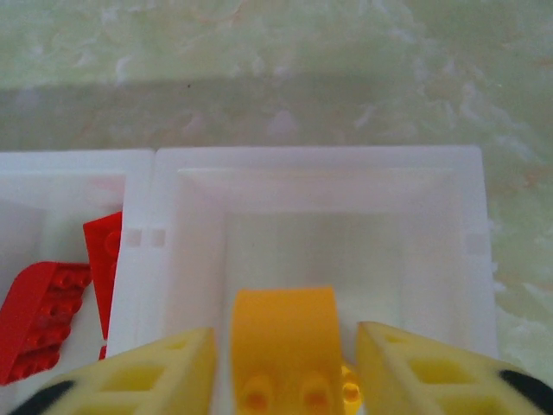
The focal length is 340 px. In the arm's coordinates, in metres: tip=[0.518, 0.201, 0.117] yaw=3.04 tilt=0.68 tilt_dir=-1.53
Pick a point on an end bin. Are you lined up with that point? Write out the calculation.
End bin: pixel (320, 164)
Spot straight below the gripper: (285, 339)
Error right in the image ≈ 0.013 m
Error up in the image ≈ 0.059 m
Image right, in the arm's axes = (cos(yaw), sin(yaw)) = (cos(3.04), sin(3.04)) = (-0.995, 0.101)
Image up, in the arm's axes = (-sin(yaw), cos(yaw)) = (-0.101, -0.995)
Move = error right × image right + error up × image up = 0.013 × (-0.995, 0.101) + 0.059 × (-0.101, -0.995) = (-0.019, -0.057) m
New position = tip + move = (0.518, 0.201) + (-0.019, -0.057) = (0.499, 0.144) m
Distance to move = √((-0.019)² + (-0.057)²) = 0.060 m
Lined up (within 0.02 m)? 0.060 ≥ 0.02, so no
